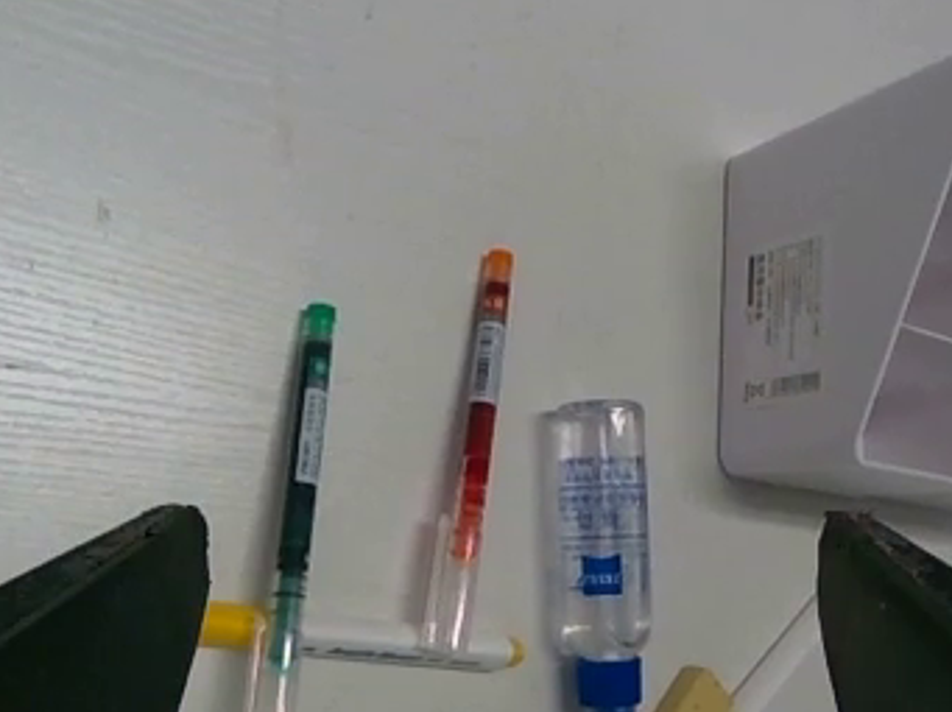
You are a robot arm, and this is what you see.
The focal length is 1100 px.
[request] fingers to the tray located at x=791, y=319 how far
[centimetres] Write numbers in words.
[reply] Thirty centimetres
